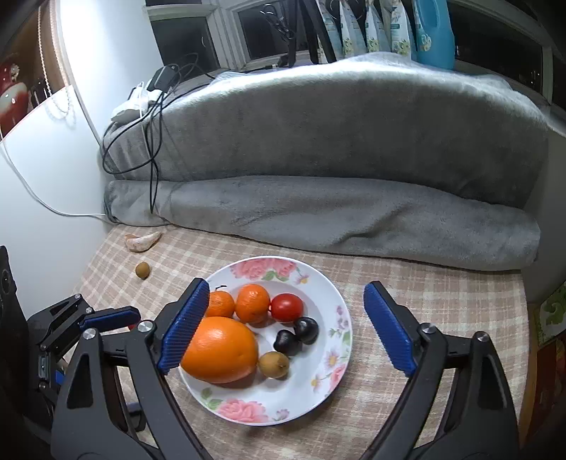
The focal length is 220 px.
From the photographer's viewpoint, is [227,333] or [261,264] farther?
[261,264]

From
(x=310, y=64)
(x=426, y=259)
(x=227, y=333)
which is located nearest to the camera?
(x=227, y=333)

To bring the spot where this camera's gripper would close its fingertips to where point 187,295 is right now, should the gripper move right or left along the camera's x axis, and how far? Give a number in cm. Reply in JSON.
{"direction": "left", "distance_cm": 4.8}

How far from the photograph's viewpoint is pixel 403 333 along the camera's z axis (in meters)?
0.068

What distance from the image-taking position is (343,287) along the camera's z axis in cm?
23.3

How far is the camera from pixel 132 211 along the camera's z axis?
1.316ft

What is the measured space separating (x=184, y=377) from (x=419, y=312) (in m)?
0.250

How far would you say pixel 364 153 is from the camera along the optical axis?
0.220m

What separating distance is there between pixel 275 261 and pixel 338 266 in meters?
0.077

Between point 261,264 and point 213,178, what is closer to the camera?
point 261,264

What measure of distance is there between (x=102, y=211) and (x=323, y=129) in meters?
0.563

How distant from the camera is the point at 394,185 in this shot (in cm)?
21.8

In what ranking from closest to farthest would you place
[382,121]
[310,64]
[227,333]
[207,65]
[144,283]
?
1. [227,333]
2. [382,121]
3. [144,283]
4. [310,64]
5. [207,65]

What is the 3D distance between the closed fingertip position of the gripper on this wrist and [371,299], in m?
0.052

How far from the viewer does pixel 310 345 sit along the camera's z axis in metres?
0.186

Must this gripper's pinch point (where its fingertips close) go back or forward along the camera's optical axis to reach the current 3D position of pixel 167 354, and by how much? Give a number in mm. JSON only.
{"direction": "back", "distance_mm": 69}

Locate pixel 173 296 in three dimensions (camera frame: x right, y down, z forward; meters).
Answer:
(-0.158, 0.104, 0.268)

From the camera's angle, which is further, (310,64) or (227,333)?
(310,64)

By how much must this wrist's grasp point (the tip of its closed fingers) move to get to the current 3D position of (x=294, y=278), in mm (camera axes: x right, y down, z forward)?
(9, 22, 97)

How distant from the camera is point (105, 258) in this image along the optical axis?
14.06 inches

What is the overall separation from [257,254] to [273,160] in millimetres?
127

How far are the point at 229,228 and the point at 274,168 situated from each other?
106 millimetres

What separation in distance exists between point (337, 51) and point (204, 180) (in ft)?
1.558

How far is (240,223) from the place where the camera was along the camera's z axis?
29.6 centimetres

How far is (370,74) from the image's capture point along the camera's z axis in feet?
0.526

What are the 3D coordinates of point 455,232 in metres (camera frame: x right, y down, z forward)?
(0.188, 0.010, 0.187)

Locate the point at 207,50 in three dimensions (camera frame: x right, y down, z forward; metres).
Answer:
(-0.359, -0.796, 0.722)
